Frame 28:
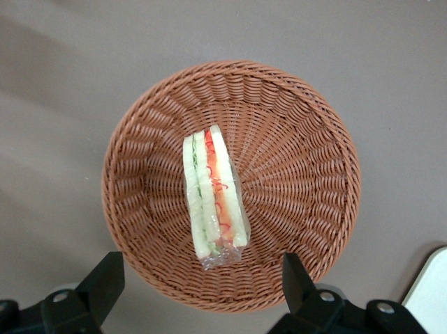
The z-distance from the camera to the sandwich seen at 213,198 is 0.259 m.
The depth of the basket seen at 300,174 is 0.339 m.
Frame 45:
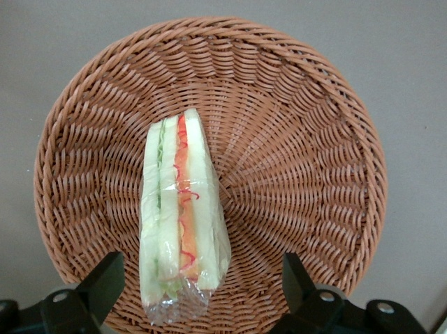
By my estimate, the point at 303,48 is 0.201 m from the camera.
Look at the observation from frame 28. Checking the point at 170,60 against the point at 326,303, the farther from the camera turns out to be the point at 170,60.
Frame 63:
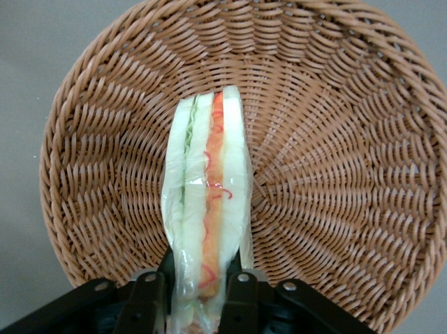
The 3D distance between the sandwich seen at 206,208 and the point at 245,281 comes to 0.044 m.
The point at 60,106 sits 0.183 m from the camera.
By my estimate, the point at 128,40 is 0.174 m from the camera.
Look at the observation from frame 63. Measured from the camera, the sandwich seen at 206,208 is 0.143 m away.
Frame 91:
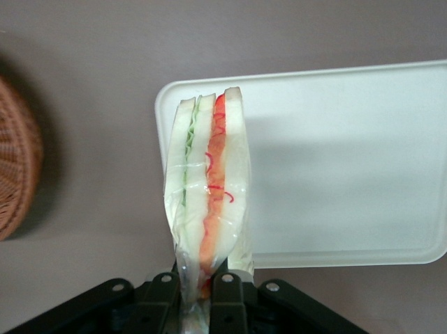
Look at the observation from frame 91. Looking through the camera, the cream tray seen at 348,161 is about 0.351 m away.
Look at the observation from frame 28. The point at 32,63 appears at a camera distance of 0.339 m.
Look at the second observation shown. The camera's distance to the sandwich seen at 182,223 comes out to 0.174 m.
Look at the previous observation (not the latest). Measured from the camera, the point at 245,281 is 0.113 m away.
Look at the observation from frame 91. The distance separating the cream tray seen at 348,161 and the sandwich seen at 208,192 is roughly 0.269 m.
